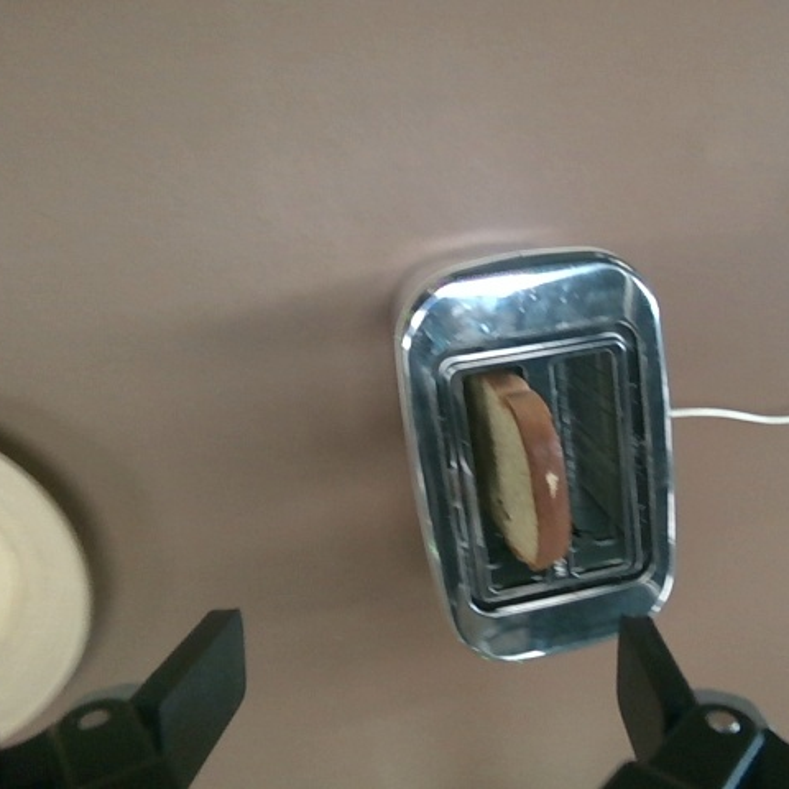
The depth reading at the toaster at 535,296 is 14 inches.
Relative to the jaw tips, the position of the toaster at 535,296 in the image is higher.
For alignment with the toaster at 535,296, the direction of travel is right.
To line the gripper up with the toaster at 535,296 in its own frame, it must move 4 inches up.
